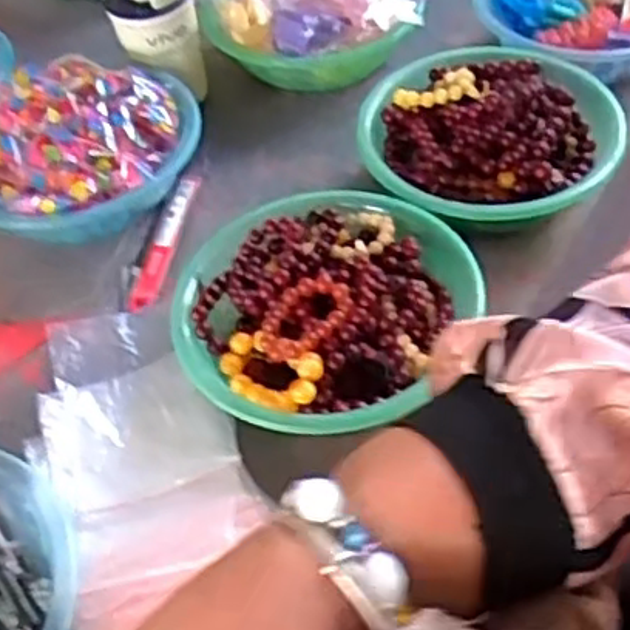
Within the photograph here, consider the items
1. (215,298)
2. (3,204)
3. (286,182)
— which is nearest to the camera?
(215,298)

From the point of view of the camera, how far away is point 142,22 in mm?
948

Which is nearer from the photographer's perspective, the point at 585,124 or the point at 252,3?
the point at 585,124

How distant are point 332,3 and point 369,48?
0.205 ft

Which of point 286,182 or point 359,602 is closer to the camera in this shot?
point 359,602

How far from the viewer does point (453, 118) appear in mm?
856

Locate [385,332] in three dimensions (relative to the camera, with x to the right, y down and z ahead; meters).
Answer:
(0.054, 0.014, 0.726)

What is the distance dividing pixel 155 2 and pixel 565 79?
1.342 feet

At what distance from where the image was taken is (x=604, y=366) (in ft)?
1.007

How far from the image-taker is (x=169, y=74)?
965 mm

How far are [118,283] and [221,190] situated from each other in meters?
0.162

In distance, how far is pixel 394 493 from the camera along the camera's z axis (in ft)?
0.985

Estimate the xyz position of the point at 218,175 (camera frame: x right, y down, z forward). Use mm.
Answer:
(-97, -142, 964)

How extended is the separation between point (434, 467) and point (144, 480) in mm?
439

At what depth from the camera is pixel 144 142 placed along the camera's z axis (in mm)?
894

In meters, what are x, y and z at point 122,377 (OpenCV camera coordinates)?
(-0.151, 0.049, 0.754)

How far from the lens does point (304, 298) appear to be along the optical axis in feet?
2.424

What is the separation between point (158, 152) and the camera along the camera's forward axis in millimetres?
907

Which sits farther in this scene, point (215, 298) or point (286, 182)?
point (286, 182)

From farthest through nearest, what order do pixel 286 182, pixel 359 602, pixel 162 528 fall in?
pixel 286 182
pixel 162 528
pixel 359 602

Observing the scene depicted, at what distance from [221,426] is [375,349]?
129mm

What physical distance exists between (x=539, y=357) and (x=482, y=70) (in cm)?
62.6

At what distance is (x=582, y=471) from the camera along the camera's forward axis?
30.5cm
